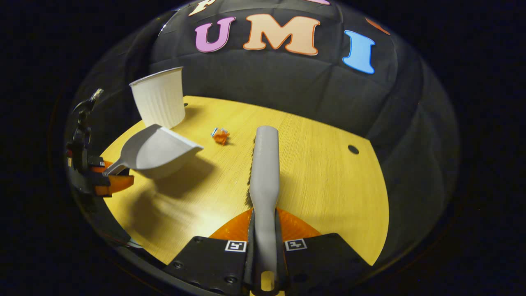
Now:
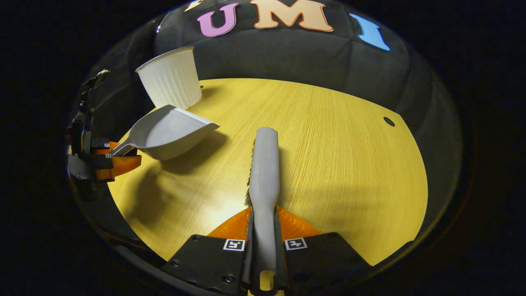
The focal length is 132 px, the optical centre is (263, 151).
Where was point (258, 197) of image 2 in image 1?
moved
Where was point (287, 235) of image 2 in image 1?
on the gripper
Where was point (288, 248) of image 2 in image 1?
on the gripper
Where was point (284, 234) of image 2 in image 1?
on the gripper
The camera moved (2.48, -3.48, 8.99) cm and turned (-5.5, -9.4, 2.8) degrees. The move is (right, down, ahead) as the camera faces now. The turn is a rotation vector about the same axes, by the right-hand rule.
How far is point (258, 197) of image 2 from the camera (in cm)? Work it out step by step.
Same point in image 1: it moved, so can't triangulate
Estimated depth ≈ 11.1 cm
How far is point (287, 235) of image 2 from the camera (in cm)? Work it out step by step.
Same point in image 1: it moves with the camera, so can't triangulate
Estimated depth ≈ 7.8 cm
